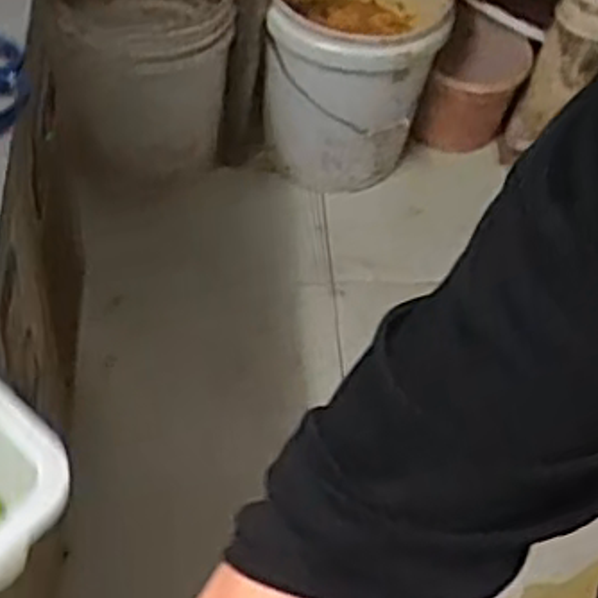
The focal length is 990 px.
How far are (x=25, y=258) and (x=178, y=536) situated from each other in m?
0.830

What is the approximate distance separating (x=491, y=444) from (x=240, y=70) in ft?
4.327

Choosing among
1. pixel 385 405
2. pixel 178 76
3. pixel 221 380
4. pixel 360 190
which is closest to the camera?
pixel 385 405

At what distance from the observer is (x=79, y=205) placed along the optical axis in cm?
154.7

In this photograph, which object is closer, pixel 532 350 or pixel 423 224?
pixel 532 350

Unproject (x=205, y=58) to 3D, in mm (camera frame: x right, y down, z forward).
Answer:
(-139, -353, 1477)

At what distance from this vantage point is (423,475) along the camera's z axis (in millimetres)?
358

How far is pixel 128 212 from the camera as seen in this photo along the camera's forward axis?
1667 mm

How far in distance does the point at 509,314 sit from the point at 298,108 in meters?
1.279

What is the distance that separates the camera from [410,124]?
5.553ft

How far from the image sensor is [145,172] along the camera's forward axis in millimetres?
1607

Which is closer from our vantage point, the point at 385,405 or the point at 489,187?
the point at 385,405

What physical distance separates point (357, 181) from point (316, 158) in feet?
0.344

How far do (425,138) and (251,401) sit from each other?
555 mm

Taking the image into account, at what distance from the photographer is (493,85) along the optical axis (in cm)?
174.2

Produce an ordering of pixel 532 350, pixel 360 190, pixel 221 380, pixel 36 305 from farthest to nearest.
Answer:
pixel 360 190 > pixel 221 380 > pixel 36 305 > pixel 532 350

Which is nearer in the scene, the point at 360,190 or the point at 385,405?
the point at 385,405

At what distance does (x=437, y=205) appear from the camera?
1.756m

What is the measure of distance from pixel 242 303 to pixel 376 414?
1.249 meters

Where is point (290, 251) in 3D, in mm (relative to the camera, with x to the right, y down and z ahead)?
(-14, -80, 1690)

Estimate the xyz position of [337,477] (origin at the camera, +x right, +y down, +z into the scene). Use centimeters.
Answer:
(1.5, 6.8, 37.8)

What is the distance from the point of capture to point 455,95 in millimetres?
1742

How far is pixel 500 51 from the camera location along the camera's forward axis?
1.734m
